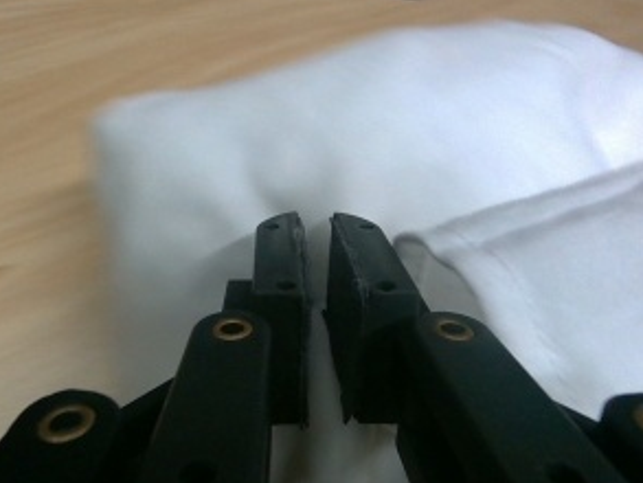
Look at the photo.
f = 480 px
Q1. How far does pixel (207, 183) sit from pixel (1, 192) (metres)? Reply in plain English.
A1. Just about 0.109 m.

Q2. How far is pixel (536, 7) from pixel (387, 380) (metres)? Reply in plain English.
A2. Just about 0.384 m.

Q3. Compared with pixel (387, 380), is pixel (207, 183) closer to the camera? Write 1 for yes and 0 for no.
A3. 0

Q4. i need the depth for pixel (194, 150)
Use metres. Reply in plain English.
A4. Estimated at 0.164 m.

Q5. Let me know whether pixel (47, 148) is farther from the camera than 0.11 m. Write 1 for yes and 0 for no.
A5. 1

